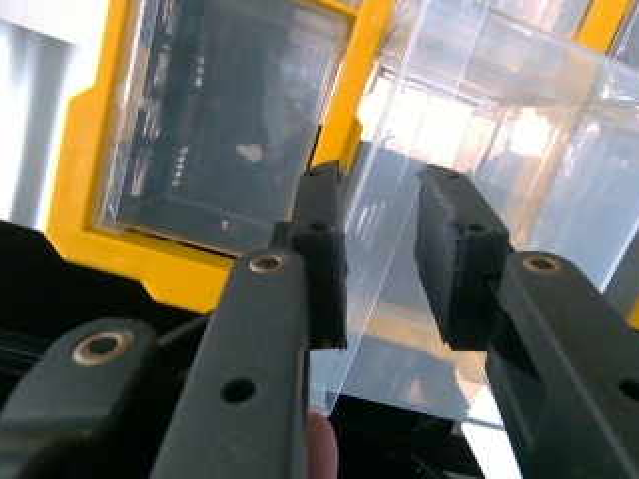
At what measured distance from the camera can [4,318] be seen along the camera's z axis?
1.13m

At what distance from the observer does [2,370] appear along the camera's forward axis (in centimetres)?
109.6

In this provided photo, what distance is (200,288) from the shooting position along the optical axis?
0.651 feet

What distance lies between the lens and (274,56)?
18.8 cm

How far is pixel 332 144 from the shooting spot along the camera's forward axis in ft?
0.61

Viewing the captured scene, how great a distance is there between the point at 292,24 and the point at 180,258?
111mm

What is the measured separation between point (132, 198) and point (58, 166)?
2.9 centimetres

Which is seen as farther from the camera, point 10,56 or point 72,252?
point 10,56

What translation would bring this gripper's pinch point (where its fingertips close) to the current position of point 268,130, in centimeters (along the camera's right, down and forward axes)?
(-3.6, -4.4, 8.8)

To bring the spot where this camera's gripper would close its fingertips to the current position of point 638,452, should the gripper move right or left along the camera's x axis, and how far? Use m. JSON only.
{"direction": "right", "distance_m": 0.018}

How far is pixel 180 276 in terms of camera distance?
0.20 meters

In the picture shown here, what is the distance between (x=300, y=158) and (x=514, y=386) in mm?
146

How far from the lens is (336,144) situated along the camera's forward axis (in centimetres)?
18.7

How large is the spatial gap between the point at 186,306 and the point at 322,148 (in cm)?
9.3

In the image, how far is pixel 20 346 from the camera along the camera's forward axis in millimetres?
1122

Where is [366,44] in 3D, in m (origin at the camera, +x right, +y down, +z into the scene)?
(0.020, -0.080, 0.177)

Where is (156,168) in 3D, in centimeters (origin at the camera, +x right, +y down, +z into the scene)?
(-7.1, -3.1, 19.6)

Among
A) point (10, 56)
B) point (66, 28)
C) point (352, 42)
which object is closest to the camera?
point (352, 42)

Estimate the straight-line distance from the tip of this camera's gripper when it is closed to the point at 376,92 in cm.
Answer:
10.1

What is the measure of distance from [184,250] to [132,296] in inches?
39.53

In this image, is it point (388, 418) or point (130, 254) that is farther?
point (388, 418)

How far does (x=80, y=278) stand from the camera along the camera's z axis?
110.4cm

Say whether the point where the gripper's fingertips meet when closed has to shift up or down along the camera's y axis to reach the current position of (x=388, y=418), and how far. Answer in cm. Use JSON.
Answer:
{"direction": "down", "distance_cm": 54.2}

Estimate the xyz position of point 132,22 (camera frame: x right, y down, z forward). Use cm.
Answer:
(-7.0, -8.2, 17.0)

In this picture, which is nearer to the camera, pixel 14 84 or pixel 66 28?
pixel 14 84

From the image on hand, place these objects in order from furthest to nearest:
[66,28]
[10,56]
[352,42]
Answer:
1. [66,28]
2. [10,56]
3. [352,42]

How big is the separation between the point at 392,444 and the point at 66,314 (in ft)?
3.10
